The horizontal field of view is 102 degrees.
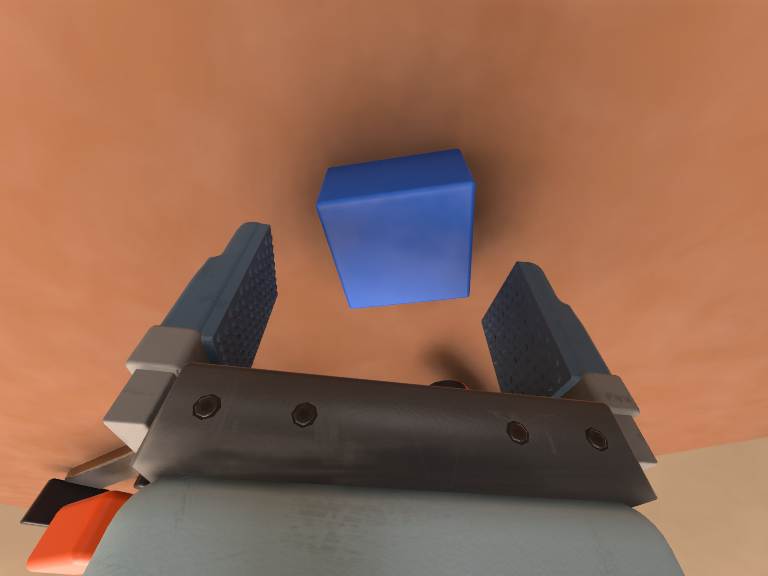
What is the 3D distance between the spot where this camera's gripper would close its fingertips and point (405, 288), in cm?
1.7

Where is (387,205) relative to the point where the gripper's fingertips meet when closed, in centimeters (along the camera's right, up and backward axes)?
(-0.1, 2.7, 1.5)

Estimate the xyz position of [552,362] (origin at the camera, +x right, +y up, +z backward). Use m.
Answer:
(0.051, -0.022, -0.094)

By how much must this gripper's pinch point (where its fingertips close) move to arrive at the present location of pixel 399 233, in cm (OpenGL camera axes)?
(0.4, 1.8, 0.6)

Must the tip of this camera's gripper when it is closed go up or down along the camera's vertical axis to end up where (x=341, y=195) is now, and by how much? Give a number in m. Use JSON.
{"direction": "up", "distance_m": 0.031}

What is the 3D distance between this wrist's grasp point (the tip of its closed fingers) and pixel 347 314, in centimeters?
8.4

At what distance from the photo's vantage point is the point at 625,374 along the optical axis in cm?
25.8

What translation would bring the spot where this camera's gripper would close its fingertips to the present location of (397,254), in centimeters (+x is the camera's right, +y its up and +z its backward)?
(0.3, 1.0, -0.1)

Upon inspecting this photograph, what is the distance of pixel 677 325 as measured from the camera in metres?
0.214

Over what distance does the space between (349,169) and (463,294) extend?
77 mm

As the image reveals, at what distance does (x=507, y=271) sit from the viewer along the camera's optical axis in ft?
0.595

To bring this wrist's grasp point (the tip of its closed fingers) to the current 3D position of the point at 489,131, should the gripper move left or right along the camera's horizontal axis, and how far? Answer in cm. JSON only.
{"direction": "right", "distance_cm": 4.1}

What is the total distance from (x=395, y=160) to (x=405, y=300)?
0.064 metres

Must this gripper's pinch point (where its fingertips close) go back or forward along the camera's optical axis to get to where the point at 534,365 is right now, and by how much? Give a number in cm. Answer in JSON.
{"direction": "back", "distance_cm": 2.8}

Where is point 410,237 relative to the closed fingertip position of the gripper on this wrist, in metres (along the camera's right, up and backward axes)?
(0.008, 0.017, 0.005)

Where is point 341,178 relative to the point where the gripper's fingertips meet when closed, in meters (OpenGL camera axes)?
(-0.020, 0.042, 0.002)

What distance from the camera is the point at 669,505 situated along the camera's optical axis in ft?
6.759

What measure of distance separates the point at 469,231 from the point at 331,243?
0.056 meters

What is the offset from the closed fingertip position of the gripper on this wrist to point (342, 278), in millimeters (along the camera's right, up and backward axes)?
(-22, 1, -11)

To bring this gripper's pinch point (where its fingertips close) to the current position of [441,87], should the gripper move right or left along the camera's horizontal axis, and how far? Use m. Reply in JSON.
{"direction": "right", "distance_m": 0.019}
